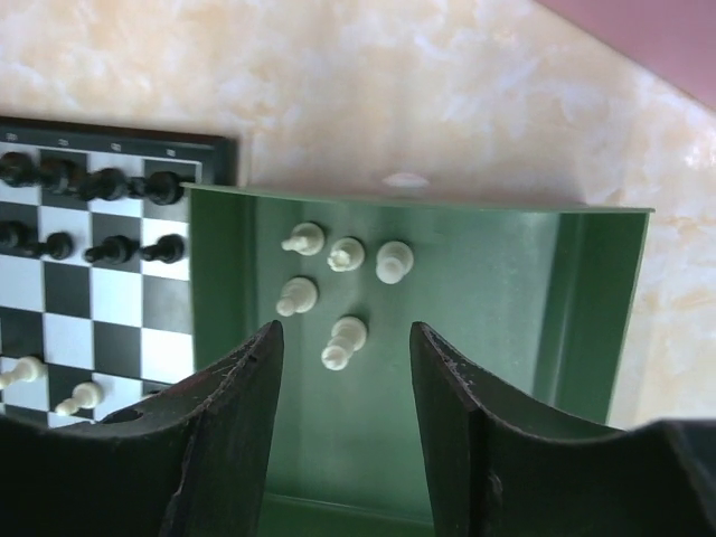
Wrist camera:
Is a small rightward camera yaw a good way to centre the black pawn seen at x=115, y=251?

no

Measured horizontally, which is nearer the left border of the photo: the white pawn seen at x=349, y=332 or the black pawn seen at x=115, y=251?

the black pawn

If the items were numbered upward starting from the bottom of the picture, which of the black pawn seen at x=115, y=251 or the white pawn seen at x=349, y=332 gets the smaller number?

the white pawn

